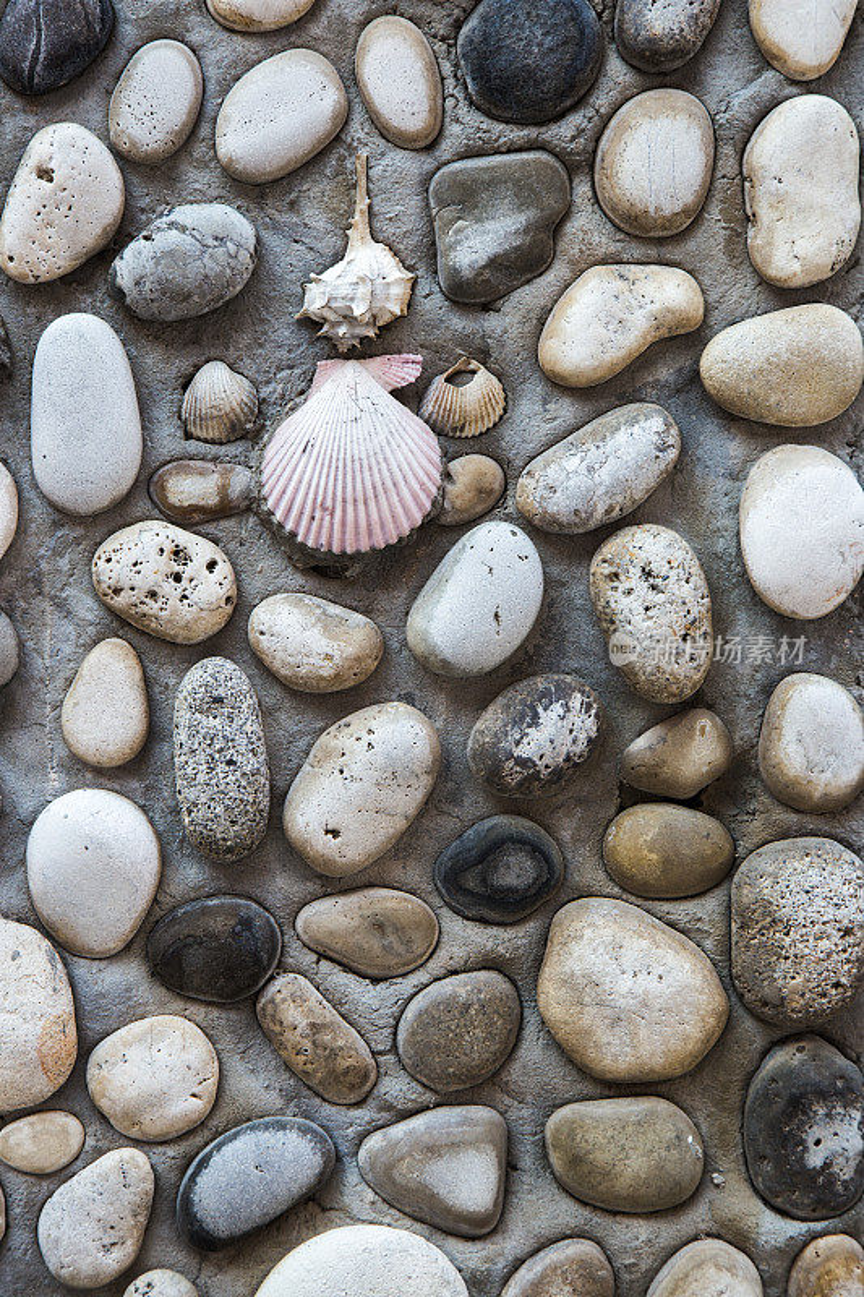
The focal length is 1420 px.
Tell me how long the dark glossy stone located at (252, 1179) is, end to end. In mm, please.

59

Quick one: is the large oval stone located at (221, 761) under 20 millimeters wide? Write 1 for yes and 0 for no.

0

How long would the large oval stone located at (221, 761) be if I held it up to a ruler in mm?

69

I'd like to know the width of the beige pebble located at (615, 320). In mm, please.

33

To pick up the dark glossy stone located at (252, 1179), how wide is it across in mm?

33

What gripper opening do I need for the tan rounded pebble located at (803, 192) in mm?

38

